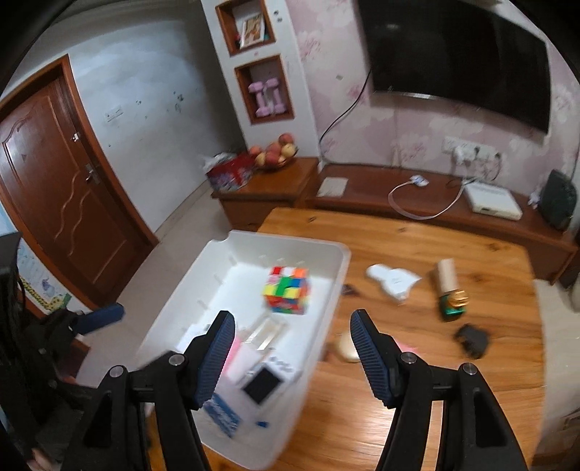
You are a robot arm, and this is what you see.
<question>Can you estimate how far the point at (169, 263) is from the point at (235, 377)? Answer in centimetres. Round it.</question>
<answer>~153 cm</answer>
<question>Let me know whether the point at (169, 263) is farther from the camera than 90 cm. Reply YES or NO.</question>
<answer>YES</answer>
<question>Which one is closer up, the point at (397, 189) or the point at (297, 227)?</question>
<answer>The point at (297, 227) is nearer the lens.</answer>
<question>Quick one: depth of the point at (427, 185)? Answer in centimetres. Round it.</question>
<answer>Close to 97 cm.</answer>
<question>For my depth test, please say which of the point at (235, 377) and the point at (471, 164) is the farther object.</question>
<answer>My answer is the point at (471, 164).</answer>
